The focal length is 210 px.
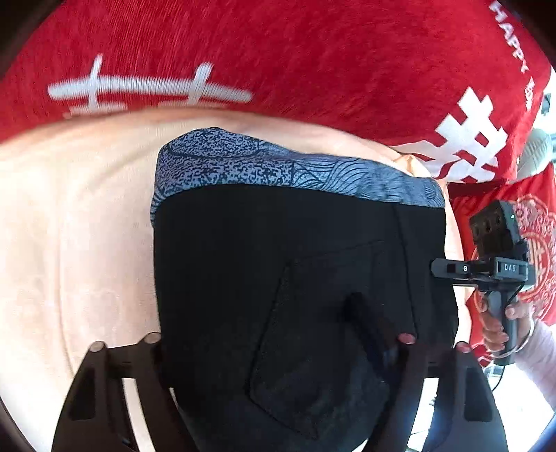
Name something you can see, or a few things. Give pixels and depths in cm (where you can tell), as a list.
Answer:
- blue-grey patterned waistband (278, 167)
- back pocket (323, 341)
- red blanket (278, 52): 10.3 cm
- red patterned cloth (535, 243)
- peach cloth (70, 226)

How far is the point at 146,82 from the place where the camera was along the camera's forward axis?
9.4 centimetres

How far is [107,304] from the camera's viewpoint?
10.6 centimetres

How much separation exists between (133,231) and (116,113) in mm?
105

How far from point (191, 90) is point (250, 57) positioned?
0.153 ft

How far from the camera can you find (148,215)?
12.9 centimetres

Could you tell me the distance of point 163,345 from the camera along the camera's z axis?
0.07 metres

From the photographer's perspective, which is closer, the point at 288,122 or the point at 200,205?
the point at 200,205

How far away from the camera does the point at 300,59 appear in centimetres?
11.1

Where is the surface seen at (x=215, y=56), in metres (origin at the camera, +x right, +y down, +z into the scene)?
(-0.040, -0.114, 0.096)

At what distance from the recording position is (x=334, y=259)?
0.12m

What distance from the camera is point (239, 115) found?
6.58 inches

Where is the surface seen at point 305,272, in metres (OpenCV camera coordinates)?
(0.015, 0.020, 0.112)

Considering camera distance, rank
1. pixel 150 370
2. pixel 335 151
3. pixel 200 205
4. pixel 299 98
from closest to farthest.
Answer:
pixel 150 370
pixel 200 205
pixel 299 98
pixel 335 151

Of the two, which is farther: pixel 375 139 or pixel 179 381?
pixel 375 139

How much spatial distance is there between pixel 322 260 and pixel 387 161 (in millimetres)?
197

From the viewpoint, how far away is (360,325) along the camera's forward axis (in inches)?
3.52

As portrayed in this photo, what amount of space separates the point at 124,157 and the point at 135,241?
6.6cm
